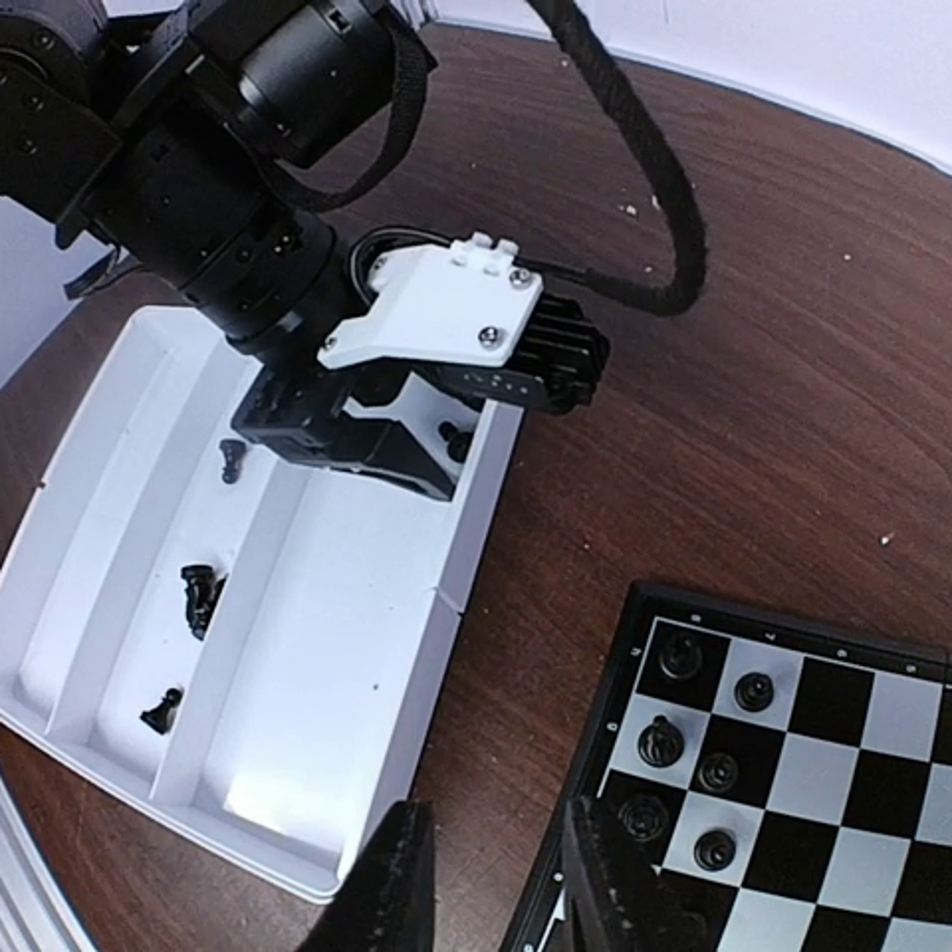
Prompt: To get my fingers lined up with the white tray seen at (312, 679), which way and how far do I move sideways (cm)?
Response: Close to 8 cm to the left.

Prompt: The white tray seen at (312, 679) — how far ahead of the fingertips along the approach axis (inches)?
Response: Approx. 7 in.

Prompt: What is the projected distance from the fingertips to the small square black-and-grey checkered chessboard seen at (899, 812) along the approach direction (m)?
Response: It's 0.07 m.

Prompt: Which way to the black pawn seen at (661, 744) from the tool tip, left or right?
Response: Should be right.

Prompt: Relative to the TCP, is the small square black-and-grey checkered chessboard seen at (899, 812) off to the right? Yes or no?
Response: Yes

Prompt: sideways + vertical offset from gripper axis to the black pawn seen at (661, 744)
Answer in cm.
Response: Shift 6 cm to the right and 9 cm down.

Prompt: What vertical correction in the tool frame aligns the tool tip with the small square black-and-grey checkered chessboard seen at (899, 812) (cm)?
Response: It's 11 cm down in the gripper's frame.

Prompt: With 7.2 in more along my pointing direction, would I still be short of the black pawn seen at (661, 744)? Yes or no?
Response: No

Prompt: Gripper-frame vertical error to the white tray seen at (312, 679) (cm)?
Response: The gripper should go 12 cm down.

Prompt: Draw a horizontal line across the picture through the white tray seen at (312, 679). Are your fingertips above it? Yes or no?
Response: No.

